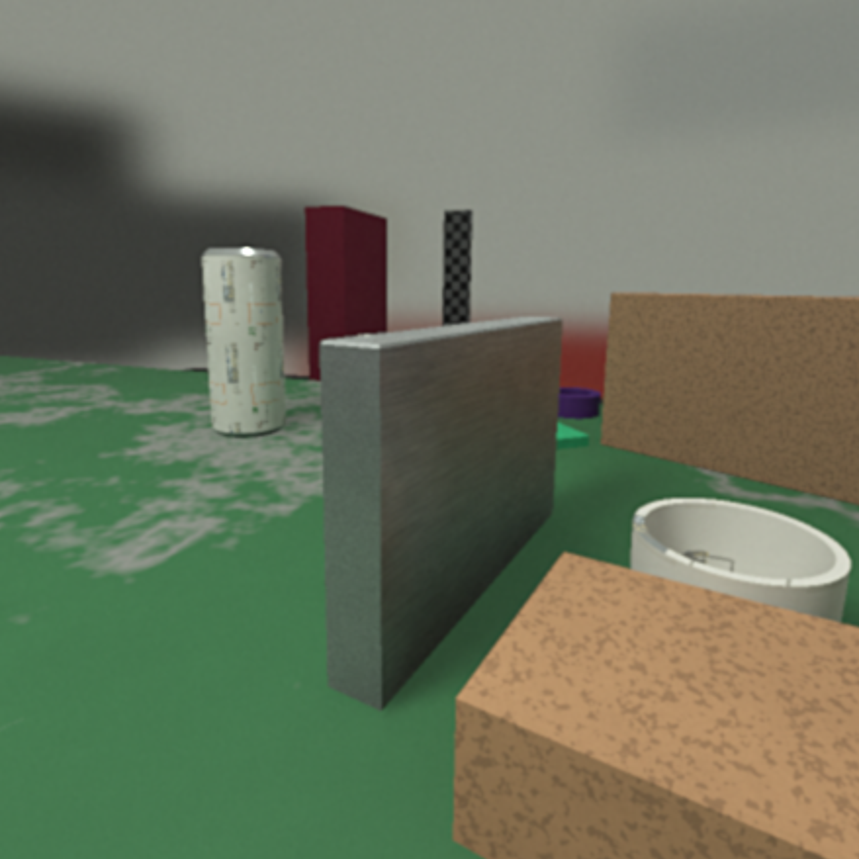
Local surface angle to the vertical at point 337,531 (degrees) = 0
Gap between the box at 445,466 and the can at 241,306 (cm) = 20.7
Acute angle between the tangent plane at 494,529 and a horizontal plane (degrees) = 90
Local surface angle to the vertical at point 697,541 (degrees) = 1
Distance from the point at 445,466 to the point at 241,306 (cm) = 26.7
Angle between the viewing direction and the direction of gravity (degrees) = 75
